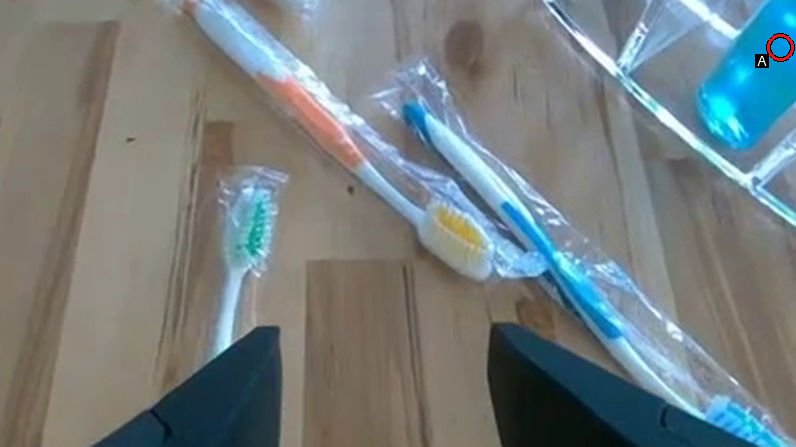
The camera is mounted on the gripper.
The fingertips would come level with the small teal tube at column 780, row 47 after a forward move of five inches.
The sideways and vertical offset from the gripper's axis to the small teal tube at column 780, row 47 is five inches right and two inches up.
